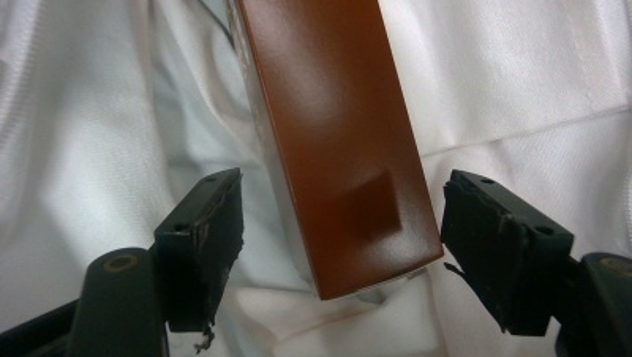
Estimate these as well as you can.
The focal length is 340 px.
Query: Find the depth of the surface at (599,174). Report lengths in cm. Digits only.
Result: 15.7
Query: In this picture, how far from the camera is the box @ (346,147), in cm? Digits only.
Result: 11.6
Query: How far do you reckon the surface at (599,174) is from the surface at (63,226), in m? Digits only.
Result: 0.221
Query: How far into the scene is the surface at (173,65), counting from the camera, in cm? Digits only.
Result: 15.6
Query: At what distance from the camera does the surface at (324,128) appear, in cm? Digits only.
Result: 11.4
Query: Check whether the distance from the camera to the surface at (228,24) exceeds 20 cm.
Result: No.
